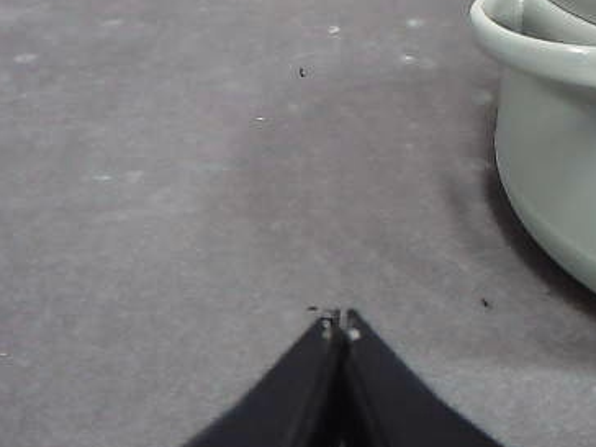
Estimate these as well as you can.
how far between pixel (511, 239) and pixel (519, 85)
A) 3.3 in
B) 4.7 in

A

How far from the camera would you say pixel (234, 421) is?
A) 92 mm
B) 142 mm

A

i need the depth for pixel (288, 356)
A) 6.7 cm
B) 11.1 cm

B

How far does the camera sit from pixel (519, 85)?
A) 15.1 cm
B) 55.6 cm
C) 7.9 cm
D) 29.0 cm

D

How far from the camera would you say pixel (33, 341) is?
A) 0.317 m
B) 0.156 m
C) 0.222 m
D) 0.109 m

A

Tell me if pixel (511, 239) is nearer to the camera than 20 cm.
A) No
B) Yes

A

